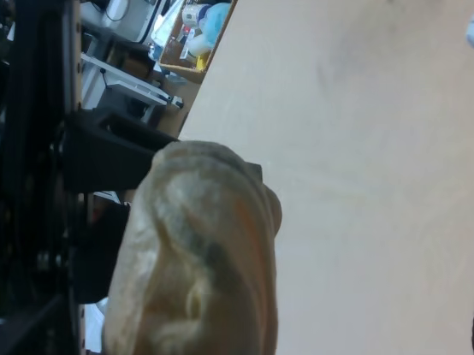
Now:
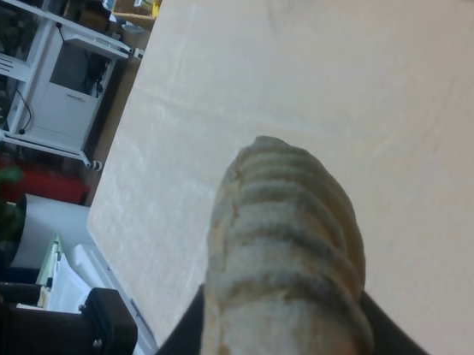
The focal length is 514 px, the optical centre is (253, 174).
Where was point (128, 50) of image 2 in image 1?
[167, 97]
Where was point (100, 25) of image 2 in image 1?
[141, 72]
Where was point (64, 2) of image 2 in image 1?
[108, 48]
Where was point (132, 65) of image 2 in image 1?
[169, 112]
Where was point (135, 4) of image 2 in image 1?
[181, 57]
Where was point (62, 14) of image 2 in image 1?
[105, 59]
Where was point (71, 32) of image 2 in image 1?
[114, 78]
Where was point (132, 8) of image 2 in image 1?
[177, 61]
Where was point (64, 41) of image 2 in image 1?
[107, 86]
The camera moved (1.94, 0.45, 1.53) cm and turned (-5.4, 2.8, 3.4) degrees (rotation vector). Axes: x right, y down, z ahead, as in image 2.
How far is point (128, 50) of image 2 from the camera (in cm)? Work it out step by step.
Same point in image 1: (167, 97)
Lens distortion: small
Corrected for the turn = (167, 97) rotated by (5.4, -2.8, -3.4) degrees = (133, 52)
Disparity in x = 133 - 128 = 5 px, too small to triangulate
Depth: about 352.2 cm
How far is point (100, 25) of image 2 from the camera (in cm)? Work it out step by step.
Same point in image 1: (141, 72)
Lens distortion: small
Corrected for the turn = (141, 72) rotated by (5.4, -2.8, -3.4) degrees = (104, 27)
Disparity in x = 104 - 100 = 4 px, too small to triangulate
Depth: about 367.4 cm
